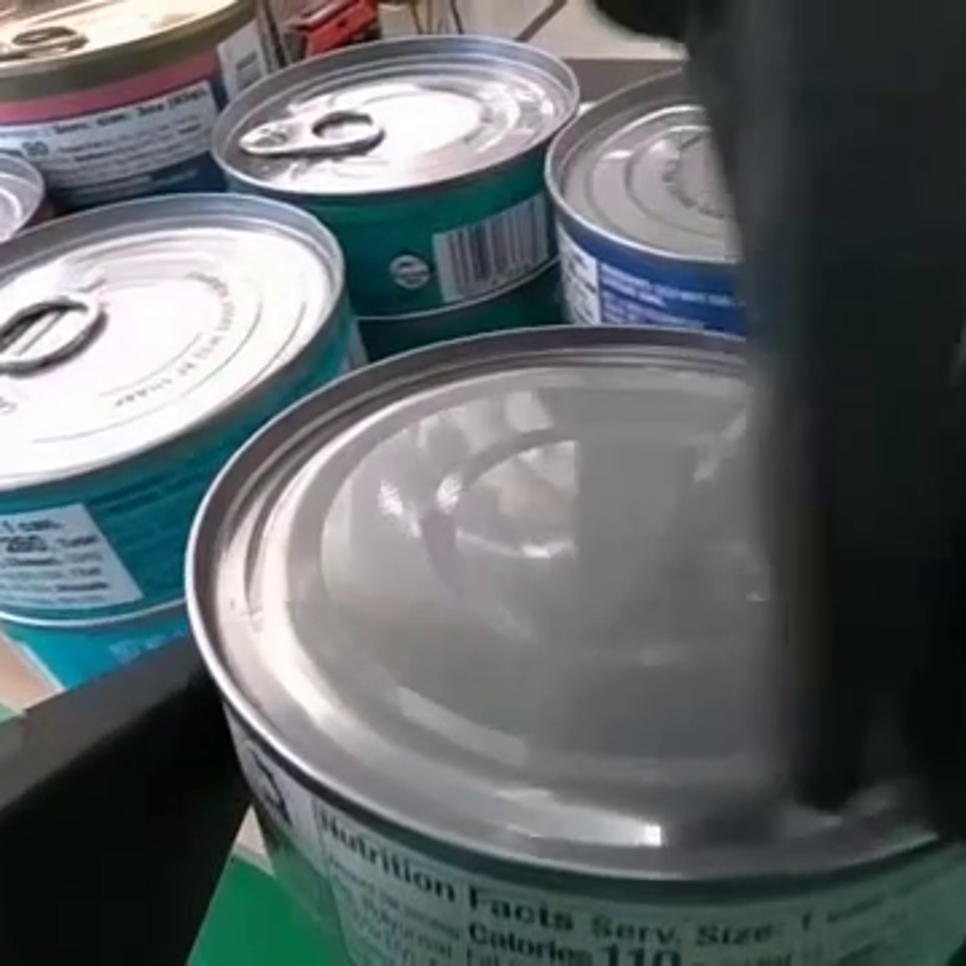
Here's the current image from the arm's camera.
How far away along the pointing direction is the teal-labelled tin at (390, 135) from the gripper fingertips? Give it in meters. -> 0.111 meters
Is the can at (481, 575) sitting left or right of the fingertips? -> left
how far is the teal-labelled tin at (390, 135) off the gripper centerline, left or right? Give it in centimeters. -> 4.3 centimeters to the left
